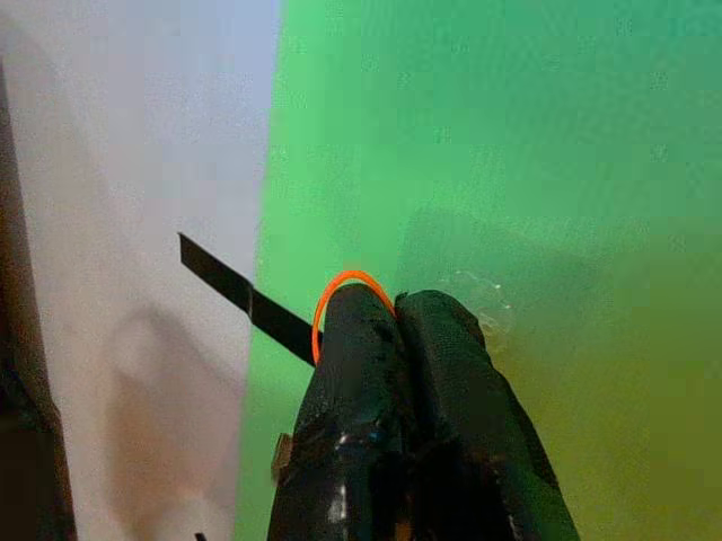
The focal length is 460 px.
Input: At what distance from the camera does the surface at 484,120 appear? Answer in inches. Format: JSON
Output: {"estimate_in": 4.3}
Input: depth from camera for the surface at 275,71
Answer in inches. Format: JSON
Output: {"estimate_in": 6.1}
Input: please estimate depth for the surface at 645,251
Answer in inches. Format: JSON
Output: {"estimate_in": 3.7}
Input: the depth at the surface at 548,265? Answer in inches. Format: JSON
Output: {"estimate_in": 4.2}
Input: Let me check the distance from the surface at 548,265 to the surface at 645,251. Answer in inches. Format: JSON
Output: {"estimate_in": 0.8}
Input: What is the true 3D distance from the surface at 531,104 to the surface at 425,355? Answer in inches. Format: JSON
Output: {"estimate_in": 2.6}
